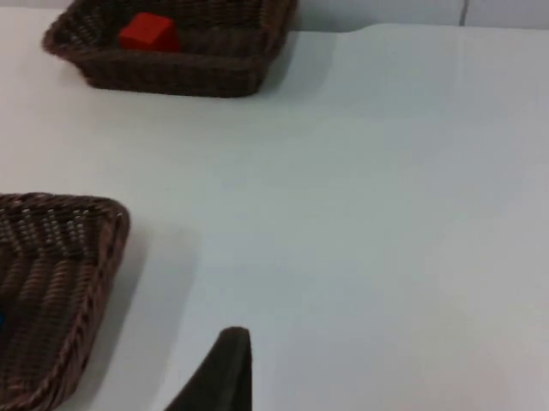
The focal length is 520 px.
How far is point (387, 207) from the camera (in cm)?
51.2
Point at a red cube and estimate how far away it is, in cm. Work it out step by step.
Position in the image: (151, 32)
Edge pixels: (122, 29), (177, 33)
Span in pixels = √((177 - 122)² + (33 - 29)²) = 55 px
Actual span ≈ 6.5 cm
Depth = focal length · actual span / span in pixels = 520 · 6.5 / 55 = 61.5 cm
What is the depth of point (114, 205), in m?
0.450
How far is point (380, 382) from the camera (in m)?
0.399
